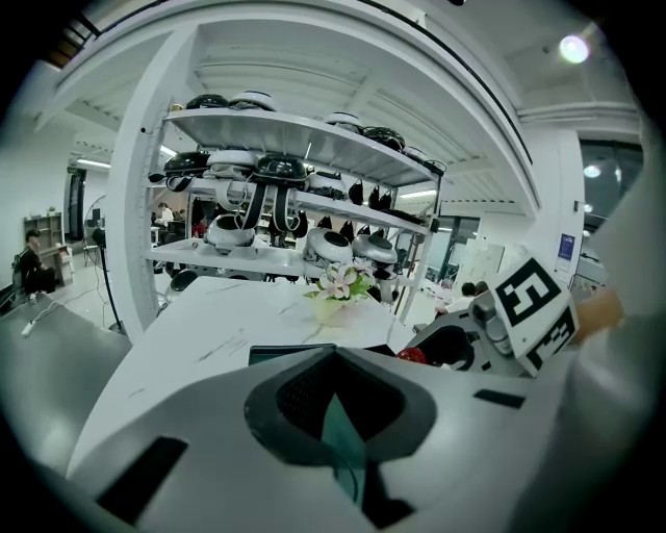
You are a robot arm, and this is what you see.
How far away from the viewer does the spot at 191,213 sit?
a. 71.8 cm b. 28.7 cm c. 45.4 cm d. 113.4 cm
d
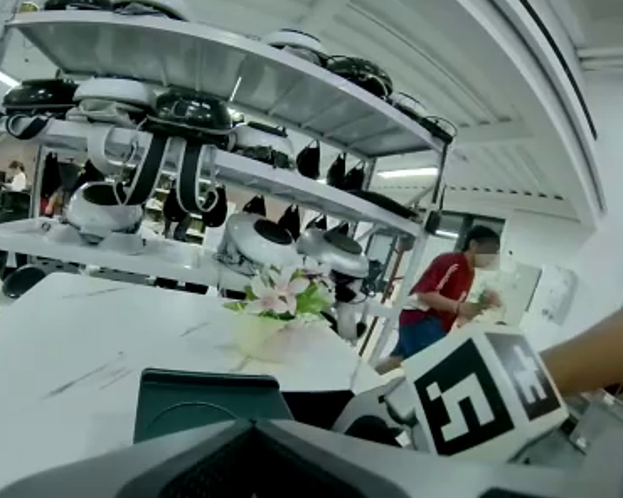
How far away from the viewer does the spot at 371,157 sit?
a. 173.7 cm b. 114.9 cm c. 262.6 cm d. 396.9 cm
a
